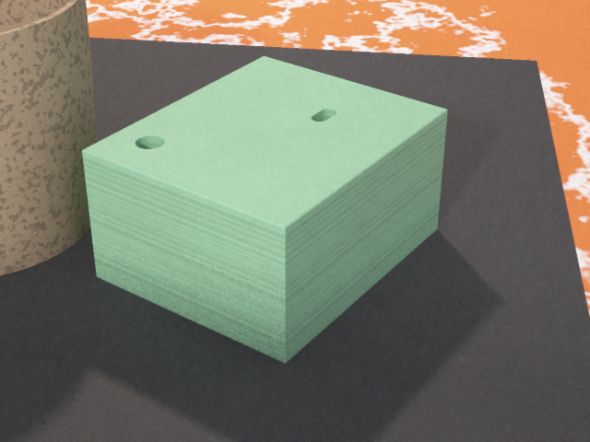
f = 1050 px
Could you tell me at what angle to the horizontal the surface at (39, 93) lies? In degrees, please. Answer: 89 deg
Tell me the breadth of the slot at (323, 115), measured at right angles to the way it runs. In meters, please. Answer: 0.008 m
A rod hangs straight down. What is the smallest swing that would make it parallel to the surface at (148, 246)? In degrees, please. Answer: 0 deg
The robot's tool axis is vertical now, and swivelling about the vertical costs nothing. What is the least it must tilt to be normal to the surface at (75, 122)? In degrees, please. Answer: 88 deg
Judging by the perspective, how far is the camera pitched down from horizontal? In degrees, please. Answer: 32 deg
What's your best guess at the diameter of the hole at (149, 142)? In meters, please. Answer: 0.014 m
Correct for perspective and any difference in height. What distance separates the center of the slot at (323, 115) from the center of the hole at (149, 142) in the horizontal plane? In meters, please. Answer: 0.086 m
